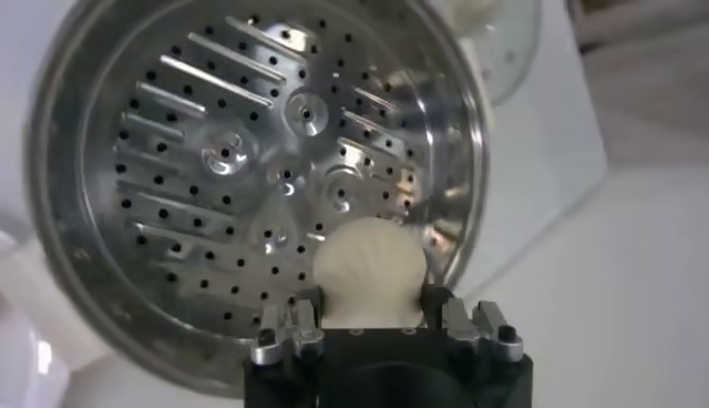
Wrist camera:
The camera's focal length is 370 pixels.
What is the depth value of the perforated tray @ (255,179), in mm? 284 millimetres
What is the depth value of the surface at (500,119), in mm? 547 millimetres
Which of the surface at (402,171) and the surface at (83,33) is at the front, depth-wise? the surface at (83,33)
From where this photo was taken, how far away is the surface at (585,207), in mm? 633 millimetres
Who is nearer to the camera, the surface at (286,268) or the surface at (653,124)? the surface at (286,268)
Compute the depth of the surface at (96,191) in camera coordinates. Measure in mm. 240 millimetres
